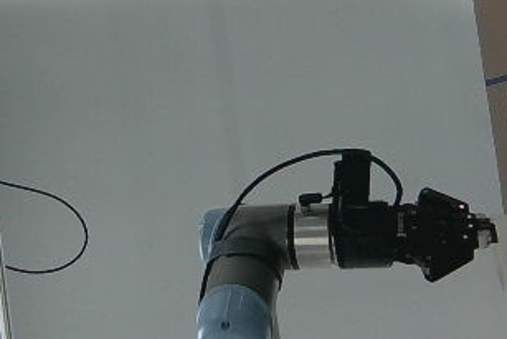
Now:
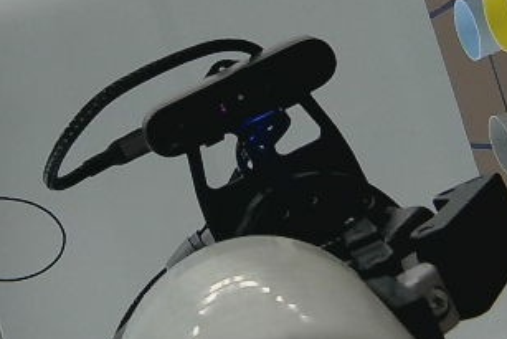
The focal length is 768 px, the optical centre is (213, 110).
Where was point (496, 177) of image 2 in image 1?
moved
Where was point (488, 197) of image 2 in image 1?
moved
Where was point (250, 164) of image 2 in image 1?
moved
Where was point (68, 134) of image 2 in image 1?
moved
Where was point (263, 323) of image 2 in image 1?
out of view
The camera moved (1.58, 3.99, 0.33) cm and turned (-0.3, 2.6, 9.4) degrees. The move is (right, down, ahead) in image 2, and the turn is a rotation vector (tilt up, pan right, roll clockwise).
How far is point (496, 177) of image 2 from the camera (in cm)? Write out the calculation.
Same point in image 1: it moved, so can't triangulate
Depth ≈ 24.9 cm
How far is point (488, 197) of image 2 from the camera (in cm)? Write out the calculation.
Same point in image 1: it moved, so can't triangulate
Depth ≈ 24.3 cm
